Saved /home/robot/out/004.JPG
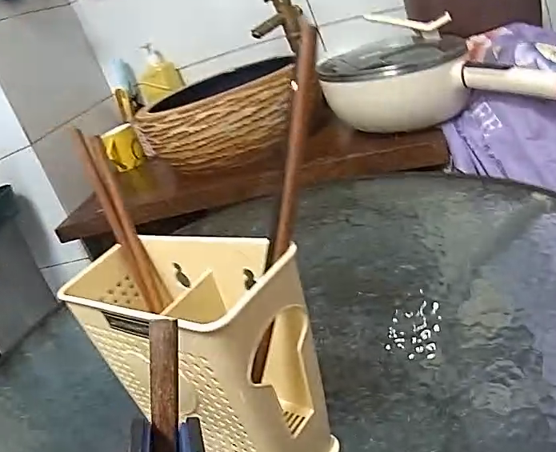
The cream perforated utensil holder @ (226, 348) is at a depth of 8 inches.
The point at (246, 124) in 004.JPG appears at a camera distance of 34 inches.
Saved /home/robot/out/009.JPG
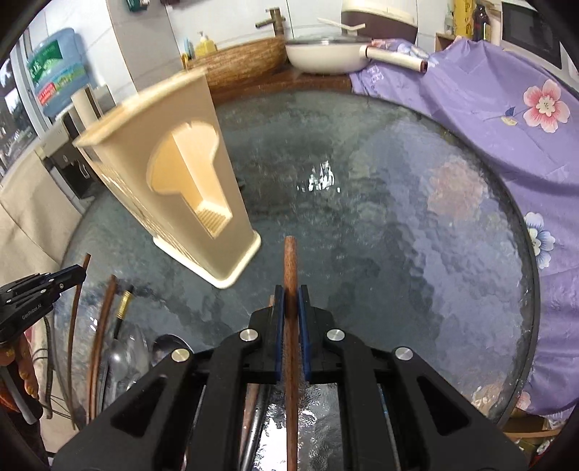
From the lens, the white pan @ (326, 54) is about 19 inches away.
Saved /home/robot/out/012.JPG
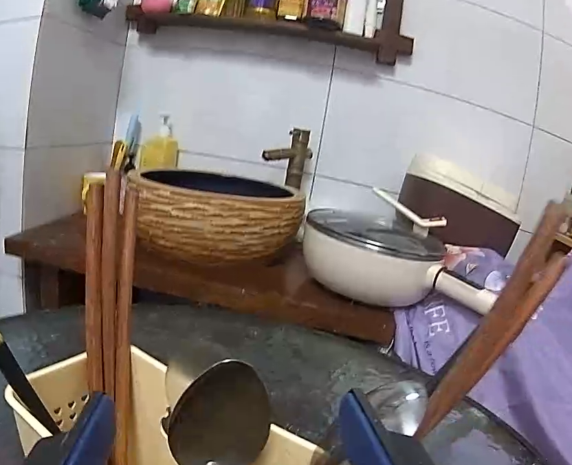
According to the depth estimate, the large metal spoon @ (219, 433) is 6 inches from the camera.
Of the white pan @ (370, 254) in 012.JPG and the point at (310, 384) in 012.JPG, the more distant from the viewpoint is the white pan @ (370, 254) in 012.JPG.
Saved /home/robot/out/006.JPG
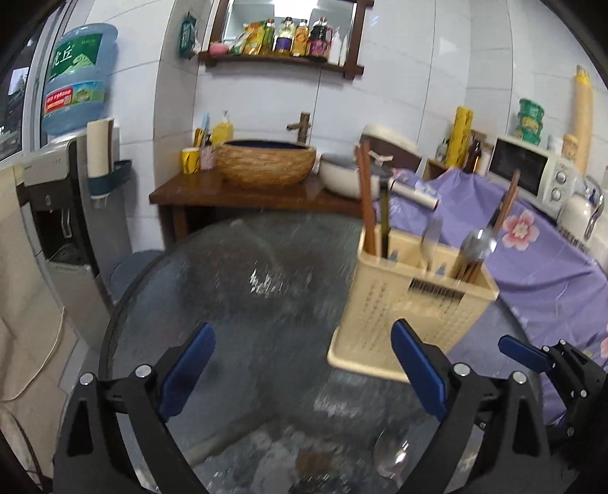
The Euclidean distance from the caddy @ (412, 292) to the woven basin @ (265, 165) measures 25 inches.
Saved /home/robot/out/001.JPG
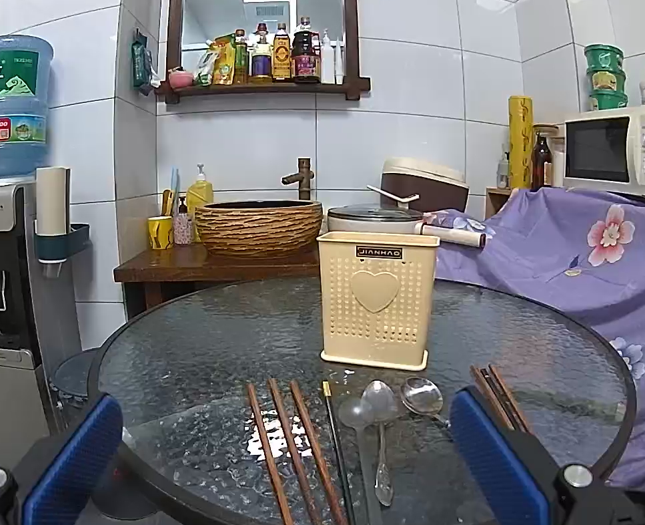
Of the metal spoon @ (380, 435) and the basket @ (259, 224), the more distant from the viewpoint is the basket.
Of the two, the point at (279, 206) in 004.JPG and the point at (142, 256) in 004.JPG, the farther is the point at (142, 256) in 004.JPG.
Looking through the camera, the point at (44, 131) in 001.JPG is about 36 inches away.
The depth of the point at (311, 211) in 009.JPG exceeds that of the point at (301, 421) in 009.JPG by 4 inches.
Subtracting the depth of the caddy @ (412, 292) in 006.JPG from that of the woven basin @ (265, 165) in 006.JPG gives 20 inches.
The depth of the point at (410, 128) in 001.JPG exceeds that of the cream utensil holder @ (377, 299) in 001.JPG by 40 inches.
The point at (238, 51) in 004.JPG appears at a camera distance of 48 inches.
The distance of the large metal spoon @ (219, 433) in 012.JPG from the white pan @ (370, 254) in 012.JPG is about 23 inches.
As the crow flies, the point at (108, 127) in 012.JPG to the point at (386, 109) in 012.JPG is 31 inches.
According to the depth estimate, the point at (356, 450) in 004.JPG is 12 inches from the camera.
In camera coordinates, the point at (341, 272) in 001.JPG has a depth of 19 inches.
